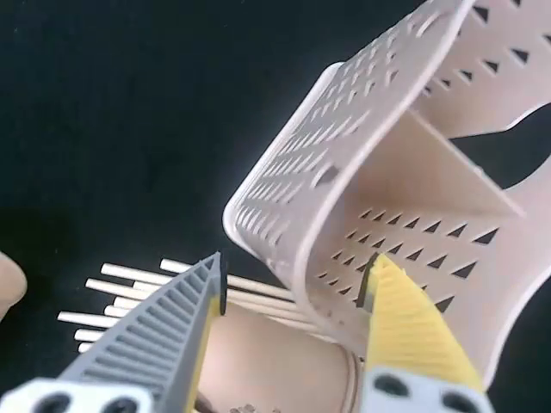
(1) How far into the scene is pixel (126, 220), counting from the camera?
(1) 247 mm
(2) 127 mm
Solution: 1
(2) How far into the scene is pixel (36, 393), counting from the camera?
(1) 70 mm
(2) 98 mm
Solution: 1
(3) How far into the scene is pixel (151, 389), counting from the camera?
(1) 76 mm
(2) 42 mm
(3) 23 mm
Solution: 1
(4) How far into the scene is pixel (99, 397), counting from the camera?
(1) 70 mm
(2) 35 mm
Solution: 1
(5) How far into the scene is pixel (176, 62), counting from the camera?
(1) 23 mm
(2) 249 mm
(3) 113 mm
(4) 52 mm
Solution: 2
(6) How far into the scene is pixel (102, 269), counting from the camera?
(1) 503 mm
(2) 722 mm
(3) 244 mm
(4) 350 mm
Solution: 3
